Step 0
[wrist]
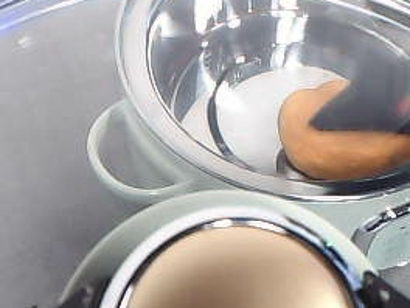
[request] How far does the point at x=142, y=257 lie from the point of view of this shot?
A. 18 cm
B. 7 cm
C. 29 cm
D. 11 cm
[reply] D
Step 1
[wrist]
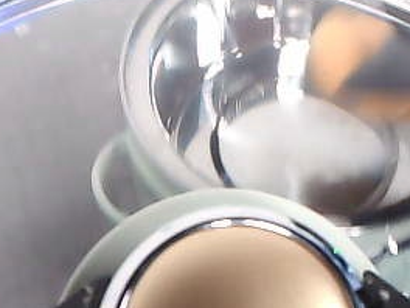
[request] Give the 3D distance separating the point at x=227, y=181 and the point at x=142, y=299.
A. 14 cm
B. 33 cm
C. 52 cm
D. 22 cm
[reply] B
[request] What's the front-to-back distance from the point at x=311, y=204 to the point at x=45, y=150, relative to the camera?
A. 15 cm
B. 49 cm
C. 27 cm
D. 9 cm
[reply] A
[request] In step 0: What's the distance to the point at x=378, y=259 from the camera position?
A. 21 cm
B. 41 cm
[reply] B
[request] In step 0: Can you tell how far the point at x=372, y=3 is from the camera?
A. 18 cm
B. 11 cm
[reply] A
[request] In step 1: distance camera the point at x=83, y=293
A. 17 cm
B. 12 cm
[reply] B
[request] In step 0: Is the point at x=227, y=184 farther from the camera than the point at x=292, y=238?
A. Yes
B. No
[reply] A
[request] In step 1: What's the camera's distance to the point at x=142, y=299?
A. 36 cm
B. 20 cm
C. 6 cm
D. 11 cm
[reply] D
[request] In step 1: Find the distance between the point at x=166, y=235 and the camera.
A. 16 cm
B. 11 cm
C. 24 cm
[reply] B
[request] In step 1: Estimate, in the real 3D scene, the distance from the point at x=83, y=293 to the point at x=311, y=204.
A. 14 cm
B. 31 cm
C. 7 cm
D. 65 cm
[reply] B
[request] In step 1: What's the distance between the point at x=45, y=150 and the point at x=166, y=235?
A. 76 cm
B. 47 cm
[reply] B
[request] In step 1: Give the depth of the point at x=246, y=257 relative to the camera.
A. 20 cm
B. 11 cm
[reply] B
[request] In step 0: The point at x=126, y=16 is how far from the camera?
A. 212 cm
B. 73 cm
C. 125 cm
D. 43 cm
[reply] D
